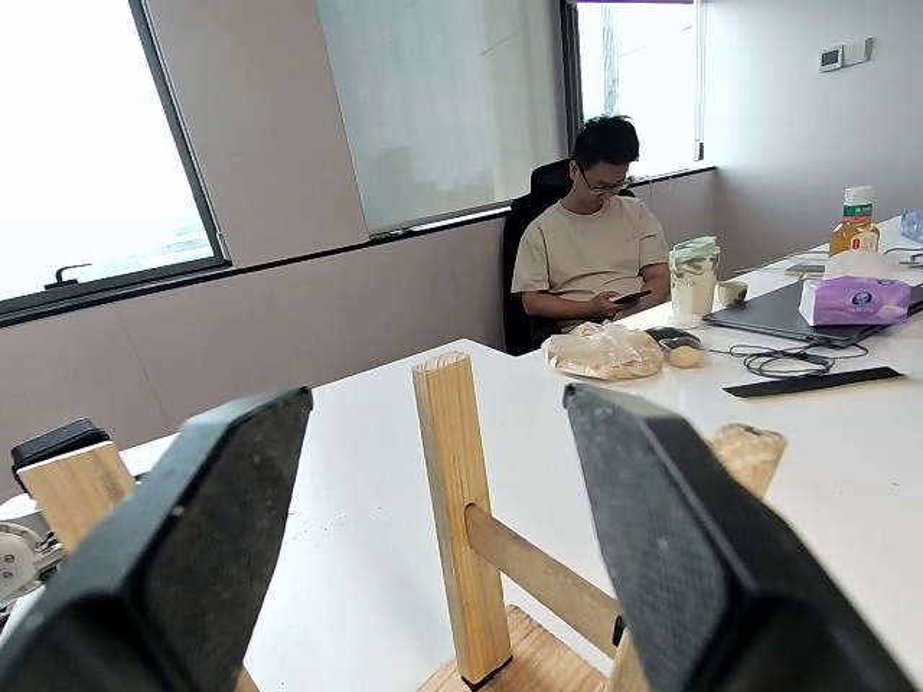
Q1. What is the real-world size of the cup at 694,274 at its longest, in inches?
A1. 5.7 inches

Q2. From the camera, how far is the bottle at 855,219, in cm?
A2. 74.7 centimeters

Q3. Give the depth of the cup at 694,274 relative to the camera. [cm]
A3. 83.6 centimeters

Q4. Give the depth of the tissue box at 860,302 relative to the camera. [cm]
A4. 66.4 centimeters

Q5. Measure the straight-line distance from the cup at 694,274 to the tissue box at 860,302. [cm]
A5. 24.6 centimeters

